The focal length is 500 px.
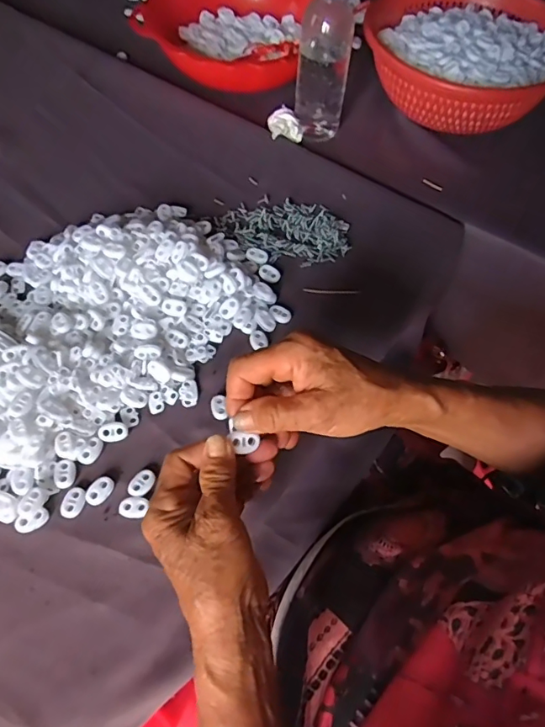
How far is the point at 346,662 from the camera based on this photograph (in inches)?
11.79

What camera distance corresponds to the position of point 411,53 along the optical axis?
1.967 ft

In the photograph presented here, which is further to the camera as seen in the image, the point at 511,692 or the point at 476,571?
the point at 476,571

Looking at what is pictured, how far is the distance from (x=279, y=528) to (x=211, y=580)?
0.167m

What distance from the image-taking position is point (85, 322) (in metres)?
0.450

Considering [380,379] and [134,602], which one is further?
[134,602]

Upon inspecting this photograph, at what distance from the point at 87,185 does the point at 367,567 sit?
49.3 centimetres

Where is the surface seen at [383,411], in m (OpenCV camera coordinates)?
(0.069, 0.030, 0.303)

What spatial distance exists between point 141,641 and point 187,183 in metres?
0.457

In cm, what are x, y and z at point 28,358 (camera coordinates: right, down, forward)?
(-19.7, -0.3, 42.0)

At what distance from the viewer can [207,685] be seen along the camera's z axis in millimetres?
253

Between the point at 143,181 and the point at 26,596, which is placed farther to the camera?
the point at 143,181

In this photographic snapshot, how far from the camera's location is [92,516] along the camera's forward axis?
37.9 cm

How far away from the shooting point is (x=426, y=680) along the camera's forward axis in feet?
0.809

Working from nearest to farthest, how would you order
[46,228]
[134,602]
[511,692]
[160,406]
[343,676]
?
[511,692] → [343,676] → [134,602] → [160,406] → [46,228]

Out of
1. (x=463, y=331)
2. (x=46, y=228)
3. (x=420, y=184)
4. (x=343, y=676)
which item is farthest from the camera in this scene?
(x=463, y=331)

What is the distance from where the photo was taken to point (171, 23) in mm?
717

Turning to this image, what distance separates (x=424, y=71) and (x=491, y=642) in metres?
0.586

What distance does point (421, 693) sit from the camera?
242mm

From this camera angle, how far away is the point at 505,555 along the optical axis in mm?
291

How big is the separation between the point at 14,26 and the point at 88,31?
99 millimetres

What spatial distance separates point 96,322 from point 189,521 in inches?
9.21

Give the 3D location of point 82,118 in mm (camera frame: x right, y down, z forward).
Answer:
(-227, -296, 633)
